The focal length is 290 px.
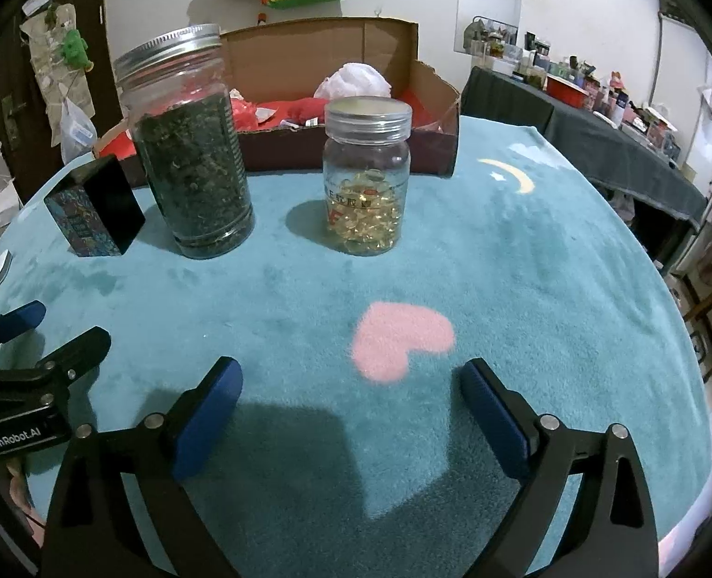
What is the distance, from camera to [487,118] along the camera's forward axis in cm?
84.6

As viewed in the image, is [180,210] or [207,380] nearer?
[207,380]

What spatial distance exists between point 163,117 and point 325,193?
9.2cm

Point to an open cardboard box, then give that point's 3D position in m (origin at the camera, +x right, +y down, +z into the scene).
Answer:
(286, 150), at (-0.052, -0.105, 0.195)

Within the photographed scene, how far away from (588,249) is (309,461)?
22.9 cm

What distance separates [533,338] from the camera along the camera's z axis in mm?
120

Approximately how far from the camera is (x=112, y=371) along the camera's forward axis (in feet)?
0.33

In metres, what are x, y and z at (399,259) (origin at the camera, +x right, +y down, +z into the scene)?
(0.023, -0.016, 0.153)

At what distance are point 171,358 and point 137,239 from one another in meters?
0.12

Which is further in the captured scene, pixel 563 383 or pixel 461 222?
pixel 461 222

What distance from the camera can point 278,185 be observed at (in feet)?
0.66

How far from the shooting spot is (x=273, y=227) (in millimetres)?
169

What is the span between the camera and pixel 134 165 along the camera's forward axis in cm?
18.9

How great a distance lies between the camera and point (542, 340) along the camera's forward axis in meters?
0.12

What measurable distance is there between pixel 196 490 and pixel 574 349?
0.595 feet

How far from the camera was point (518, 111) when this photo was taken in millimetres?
624

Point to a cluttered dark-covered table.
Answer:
[584, 115]

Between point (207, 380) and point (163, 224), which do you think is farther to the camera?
point (163, 224)

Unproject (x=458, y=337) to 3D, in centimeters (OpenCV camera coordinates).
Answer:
(4.6, 2.2, 12.2)
